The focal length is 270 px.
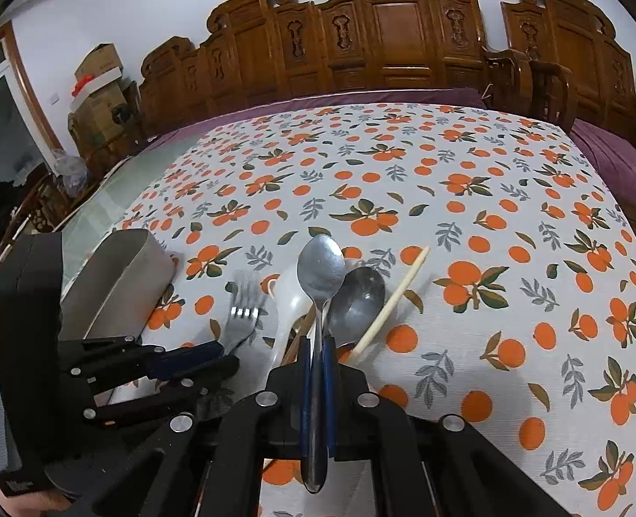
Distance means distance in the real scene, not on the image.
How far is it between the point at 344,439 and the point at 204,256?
0.840 ft

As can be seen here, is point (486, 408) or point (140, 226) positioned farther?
point (140, 226)

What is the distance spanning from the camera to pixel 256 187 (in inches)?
13.80

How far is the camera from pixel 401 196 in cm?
27.0

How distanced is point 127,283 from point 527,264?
0.357 m

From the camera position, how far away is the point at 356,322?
16.8 cm

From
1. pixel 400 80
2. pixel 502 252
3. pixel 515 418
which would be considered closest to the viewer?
pixel 515 418

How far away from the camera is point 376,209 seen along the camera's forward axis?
0.263 metres

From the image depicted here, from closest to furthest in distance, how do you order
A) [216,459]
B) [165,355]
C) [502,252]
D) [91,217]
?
[216,459] → [165,355] → [502,252] → [91,217]

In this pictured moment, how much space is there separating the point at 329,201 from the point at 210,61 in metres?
1.495

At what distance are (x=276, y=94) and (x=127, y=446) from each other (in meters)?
1.408

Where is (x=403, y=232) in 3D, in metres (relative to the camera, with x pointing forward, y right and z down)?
(0.234, 0.076, -0.024)

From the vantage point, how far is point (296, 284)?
7.87 inches

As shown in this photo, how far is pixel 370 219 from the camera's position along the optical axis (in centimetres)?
25.5

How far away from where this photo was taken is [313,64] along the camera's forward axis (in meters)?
1.015

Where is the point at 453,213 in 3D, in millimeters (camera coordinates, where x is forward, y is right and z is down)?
(237, 129, -44)

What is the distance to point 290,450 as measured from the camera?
0.205ft

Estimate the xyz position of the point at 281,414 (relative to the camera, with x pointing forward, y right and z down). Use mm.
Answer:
(74, -11, 48)

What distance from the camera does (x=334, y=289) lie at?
149 millimetres

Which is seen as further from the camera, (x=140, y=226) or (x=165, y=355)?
(x=140, y=226)

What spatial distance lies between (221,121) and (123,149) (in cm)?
92.2

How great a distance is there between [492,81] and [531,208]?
2.491 feet

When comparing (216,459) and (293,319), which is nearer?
(216,459)
